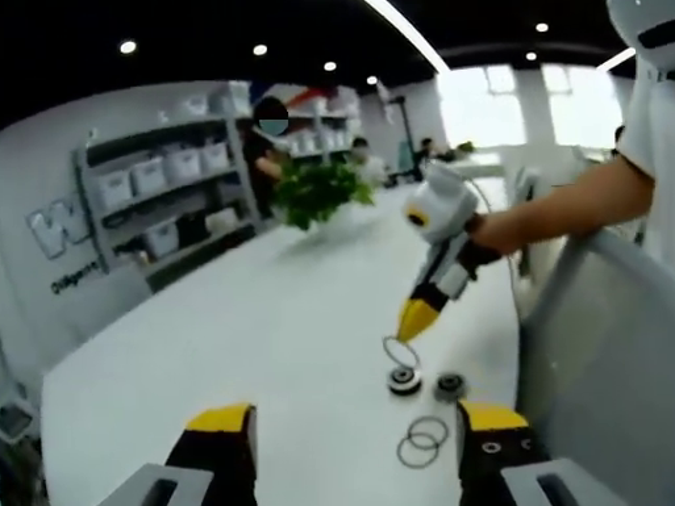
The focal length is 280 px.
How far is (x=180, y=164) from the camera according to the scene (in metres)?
1.97

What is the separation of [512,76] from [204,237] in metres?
5.30

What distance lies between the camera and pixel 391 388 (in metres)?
0.31

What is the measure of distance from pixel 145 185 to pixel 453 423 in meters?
2.31

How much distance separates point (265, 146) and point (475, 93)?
14.258 ft

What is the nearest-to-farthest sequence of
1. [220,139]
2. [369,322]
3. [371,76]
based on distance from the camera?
[369,322] < [220,139] < [371,76]

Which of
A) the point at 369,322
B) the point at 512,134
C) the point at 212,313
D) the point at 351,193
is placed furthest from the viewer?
the point at 512,134

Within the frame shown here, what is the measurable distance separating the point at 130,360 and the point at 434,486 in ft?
2.27

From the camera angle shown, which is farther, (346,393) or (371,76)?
(371,76)

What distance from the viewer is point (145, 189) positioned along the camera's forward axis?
1.75 metres

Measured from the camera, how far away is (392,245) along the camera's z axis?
827mm

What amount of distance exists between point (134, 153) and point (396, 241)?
100.48 inches

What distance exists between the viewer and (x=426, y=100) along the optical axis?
179.26 inches

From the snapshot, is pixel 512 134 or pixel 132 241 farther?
pixel 512 134

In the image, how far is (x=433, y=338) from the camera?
0.40 m

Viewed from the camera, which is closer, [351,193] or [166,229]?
[351,193]

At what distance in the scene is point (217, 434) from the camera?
0.08 meters

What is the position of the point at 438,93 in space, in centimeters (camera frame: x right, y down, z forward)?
(182.7, -301.0, 437.9)

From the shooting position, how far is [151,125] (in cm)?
171.1

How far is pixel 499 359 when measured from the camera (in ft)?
1.03

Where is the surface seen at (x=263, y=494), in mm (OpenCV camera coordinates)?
(-82, 250, 205)

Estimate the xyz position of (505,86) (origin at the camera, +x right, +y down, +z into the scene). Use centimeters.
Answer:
(288.5, -303.9, 363.9)

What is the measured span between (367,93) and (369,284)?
5.32 m
